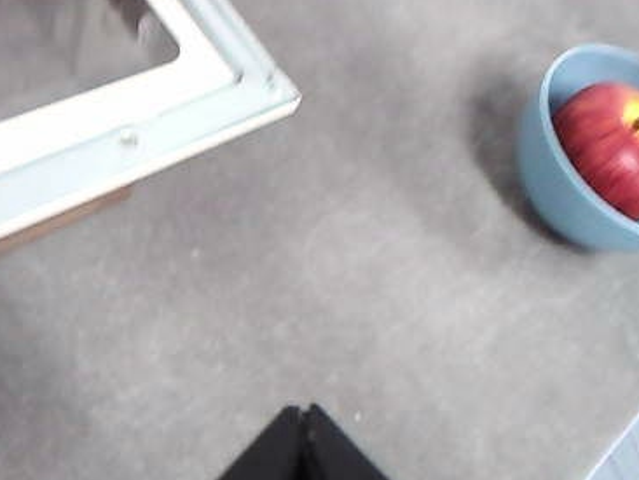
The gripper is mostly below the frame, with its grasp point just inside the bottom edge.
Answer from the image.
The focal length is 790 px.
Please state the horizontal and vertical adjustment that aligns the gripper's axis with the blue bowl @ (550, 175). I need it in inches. 5.1 inches to the right; 1.0 inches down
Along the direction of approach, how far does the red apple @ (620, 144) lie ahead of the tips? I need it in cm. Around 30.7 centimeters
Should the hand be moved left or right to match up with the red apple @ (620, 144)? Right
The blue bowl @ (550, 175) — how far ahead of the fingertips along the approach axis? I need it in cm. Around 29.9 centimeters
